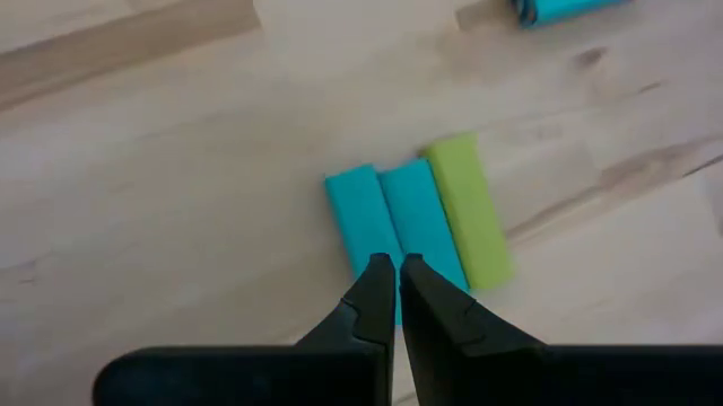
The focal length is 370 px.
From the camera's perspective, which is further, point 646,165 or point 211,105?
point 646,165

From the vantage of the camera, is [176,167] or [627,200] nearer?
[176,167]

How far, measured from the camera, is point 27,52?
16.0 cm

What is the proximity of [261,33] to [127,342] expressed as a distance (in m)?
0.159

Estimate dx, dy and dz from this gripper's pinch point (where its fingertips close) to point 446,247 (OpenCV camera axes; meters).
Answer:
(0.029, 0.001, 0.066)

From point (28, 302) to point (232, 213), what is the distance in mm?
96

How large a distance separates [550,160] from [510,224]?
42 millimetres

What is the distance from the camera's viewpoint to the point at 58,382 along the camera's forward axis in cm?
16.4

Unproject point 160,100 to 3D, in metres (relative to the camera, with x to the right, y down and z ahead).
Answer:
(-0.095, -0.049, 0.168)

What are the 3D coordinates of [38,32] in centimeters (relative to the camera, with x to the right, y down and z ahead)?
(-14.4, -7.7, 16.1)

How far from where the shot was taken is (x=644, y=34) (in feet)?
0.674

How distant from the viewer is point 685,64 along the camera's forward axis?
0.210 meters

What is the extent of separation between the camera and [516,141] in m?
0.195

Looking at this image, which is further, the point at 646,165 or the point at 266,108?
the point at 646,165

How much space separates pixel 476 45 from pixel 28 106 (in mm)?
213

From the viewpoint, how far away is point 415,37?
0.186m

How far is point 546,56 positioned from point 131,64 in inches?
8.20

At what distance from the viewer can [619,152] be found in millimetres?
204

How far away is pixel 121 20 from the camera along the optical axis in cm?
16.5

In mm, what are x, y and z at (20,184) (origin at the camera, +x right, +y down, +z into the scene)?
(-153, -10, 161)

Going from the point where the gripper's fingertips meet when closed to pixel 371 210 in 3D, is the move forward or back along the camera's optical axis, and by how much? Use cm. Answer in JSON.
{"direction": "forward", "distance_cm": 5.9}

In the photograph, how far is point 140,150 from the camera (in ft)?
0.550

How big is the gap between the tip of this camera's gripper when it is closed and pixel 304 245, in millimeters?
80

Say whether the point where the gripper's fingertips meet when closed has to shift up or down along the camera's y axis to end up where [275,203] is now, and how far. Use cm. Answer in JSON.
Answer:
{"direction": "up", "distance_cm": 2.1}

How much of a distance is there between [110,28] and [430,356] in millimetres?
194
